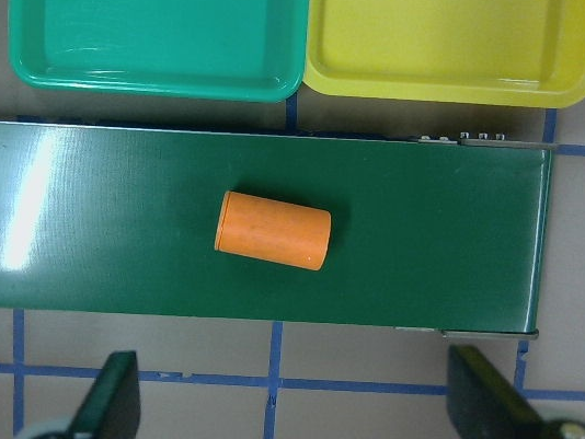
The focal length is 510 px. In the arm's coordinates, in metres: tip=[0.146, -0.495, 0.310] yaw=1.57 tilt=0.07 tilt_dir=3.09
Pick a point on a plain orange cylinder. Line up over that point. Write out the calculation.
Plain orange cylinder: pixel (257, 228)
Going straight down, the gripper lands at: (268, 242)
Gap right in the image ~ -0.007 m
Gap up in the image ~ 0.011 m
Image right, in the arm's axes = (cos(yaw), sin(yaw)) = (cos(1.57), sin(1.57)) = (0.001, 1.000)
Image up, in the arm's axes = (-sin(yaw), cos(yaw)) = (-1.000, 0.001)
Move = gap right * image right + gap up * image up = -0.007 * (0.001, 1.000) + 0.011 * (-1.000, 0.001) = (-0.011, -0.007) m
New position = tip + move = (0.146, -0.495) + (-0.011, -0.007) = (0.135, -0.502) m
Length of the move = sqrt((-0.011)**2 + (-0.007)**2) = 0.013 m
Already lined up (within 0.02 m)? 0.013 < 0.02, so yes
